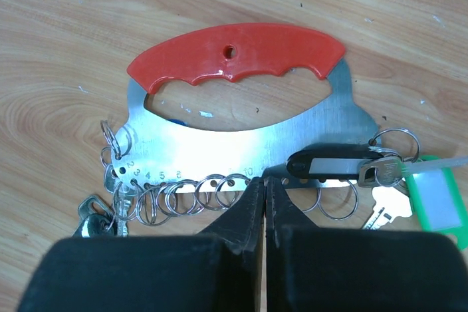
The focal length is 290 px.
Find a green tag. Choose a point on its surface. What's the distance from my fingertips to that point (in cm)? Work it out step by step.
Where the fingertips would meet: at (253, 185), depth ~ 14.9 cm
Green tag: at (437, 201), depth ~ 13.5 cm
Ahead = object depth - fingertip depth = 13.5 - 14.9 = -1.4 cm
Right of the fingertips ~ 8.8 cm
Down from the fingertips ~ 0.6 cm
Distance = sqrt(ahead**2 + right**2 + down**2) = sqrt((-1.4)**2 + 8.8**2 + 0.6**2) = 8.9 cm
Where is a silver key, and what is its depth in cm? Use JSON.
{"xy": [391, 207], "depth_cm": 15.2}
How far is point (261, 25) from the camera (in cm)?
14.7
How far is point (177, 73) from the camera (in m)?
0.15
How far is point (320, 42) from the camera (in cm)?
14.5
